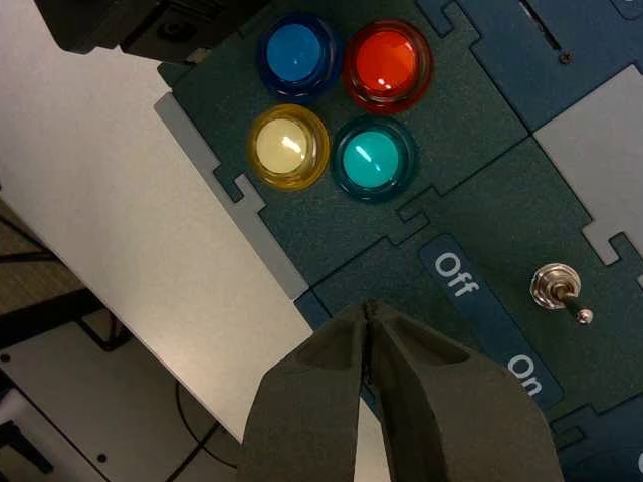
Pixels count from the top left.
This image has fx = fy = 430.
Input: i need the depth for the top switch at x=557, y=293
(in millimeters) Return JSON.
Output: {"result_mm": 145}
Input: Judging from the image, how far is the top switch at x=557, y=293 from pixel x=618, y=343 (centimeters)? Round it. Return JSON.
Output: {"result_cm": 3}
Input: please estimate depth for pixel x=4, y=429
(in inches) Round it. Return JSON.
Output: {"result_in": 14}
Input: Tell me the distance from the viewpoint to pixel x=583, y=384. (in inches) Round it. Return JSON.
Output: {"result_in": 6}
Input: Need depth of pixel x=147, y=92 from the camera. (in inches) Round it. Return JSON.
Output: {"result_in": 11}
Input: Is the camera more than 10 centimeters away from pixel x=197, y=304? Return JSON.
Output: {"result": true}
